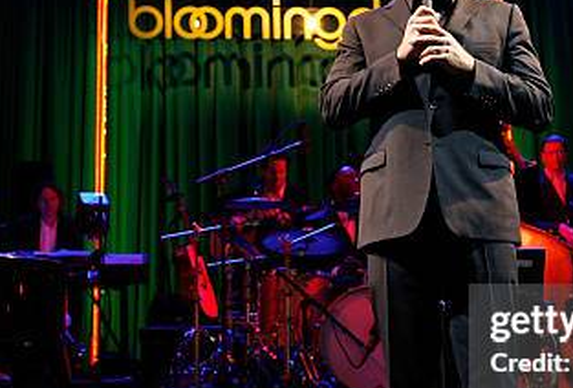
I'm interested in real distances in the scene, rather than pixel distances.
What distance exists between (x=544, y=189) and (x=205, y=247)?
3324 millimetres

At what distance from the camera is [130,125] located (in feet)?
29.9

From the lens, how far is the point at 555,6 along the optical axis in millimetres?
9497

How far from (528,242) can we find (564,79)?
4847mm

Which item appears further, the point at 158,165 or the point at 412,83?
the point at 158,165

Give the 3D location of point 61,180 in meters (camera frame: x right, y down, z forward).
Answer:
(-1.80, -0.11, 9.00)

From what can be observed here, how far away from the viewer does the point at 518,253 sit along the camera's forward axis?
435 centimetres

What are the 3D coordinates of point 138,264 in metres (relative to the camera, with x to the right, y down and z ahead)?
(-0.91, 0.43, 6.84)

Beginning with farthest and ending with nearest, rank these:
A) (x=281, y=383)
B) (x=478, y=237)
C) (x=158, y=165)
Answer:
(x=158, y=165)
(x=281, y=383)
(x=478, y=237)

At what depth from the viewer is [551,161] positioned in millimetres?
7568

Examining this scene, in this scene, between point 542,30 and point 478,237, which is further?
point 542,30

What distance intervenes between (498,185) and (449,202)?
0.53ft

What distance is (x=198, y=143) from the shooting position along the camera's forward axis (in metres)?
9.18

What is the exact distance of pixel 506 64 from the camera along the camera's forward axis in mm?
3099

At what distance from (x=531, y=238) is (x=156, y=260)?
460 cm

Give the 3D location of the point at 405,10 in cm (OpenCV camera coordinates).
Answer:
(34, -52, 312)

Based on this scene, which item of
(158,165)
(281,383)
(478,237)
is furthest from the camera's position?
(158,165)

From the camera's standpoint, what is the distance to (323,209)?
23.7 feet

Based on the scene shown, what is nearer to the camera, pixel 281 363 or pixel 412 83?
pixel 412 83

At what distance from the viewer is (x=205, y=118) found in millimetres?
9195

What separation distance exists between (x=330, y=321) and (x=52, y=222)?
239 cm

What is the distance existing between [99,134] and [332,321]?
3.23 metres

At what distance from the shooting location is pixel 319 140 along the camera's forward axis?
928 cm
